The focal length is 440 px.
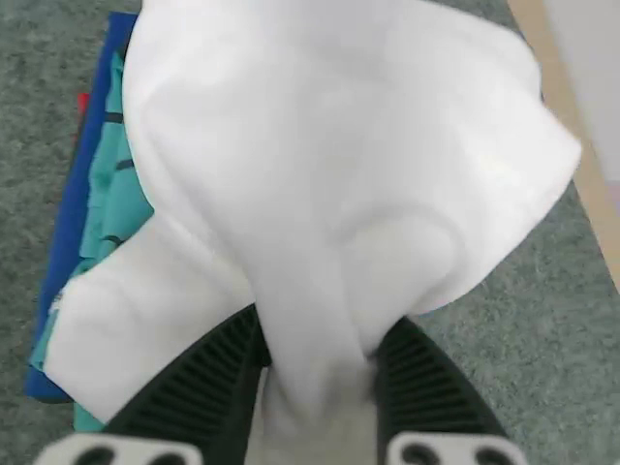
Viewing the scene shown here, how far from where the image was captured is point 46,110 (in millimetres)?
222

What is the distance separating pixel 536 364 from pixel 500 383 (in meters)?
0.03

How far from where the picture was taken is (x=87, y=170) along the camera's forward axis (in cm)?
18.1

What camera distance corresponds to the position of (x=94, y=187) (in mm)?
177

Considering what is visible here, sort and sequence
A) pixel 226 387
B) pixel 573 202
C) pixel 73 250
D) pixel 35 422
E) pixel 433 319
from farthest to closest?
pixel 573 202
pixel 433 319
pixel 35 422
pixel 73 250
pixel 226 387

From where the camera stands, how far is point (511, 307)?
300 millimetres

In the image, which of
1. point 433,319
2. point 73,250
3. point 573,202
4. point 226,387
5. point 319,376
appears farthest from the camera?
point 573,202

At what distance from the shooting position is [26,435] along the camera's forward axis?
21.1cm

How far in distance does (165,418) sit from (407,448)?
0.04m

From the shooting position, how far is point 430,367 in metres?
0.10

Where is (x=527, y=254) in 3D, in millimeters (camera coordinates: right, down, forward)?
(145, 15, 306)

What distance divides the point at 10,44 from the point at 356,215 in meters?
0.21

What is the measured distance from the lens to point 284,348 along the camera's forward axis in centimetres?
12.1

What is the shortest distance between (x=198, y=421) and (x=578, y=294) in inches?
12.38

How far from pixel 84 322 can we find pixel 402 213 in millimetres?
96

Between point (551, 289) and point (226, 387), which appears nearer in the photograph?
point (226, 387)

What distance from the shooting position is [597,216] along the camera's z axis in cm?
32.5

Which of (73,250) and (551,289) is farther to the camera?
(551,289)

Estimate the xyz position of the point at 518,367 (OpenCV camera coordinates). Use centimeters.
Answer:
(13.5, 9.2, 29.8)

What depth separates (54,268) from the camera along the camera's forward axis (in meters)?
0.18

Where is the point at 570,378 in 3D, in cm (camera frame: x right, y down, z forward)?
(17.7, 10.3, 31.0)

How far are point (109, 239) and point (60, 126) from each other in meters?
0.10

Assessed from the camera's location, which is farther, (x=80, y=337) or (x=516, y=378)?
(x=516, y=378)
